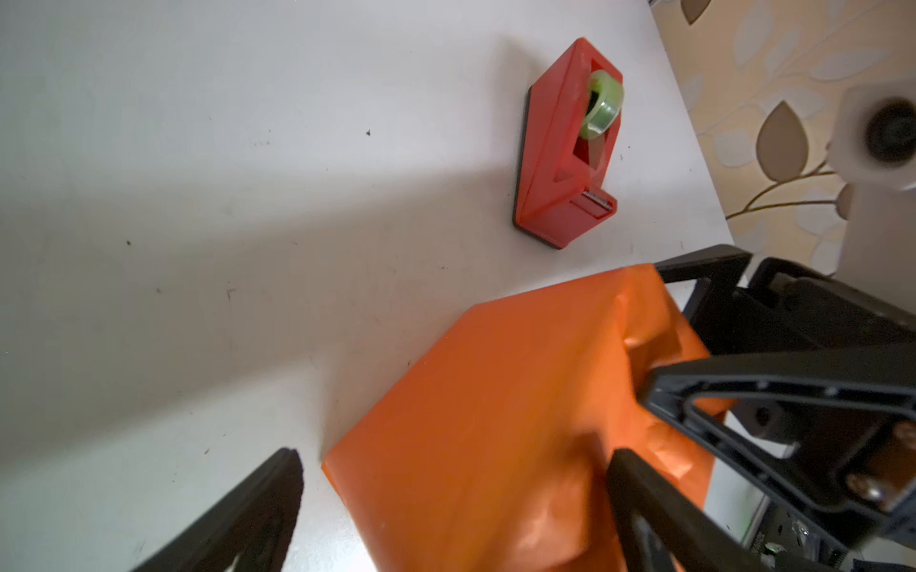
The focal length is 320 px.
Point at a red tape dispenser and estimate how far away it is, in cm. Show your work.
Location: (565, 148)
Opposite edges: (522, 138), (614, 148)
Size in the image = √((614 - 522)² + (148 - 138)²) = 93 px
Actual size ≈ 7.9 cm
Distance from the camera = focal length · actual size / size in the image = 320 · 7.9 / 93 = 27.2 cm
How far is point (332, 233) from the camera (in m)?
0.202
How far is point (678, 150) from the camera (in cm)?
48.0
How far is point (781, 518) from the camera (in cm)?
39.7
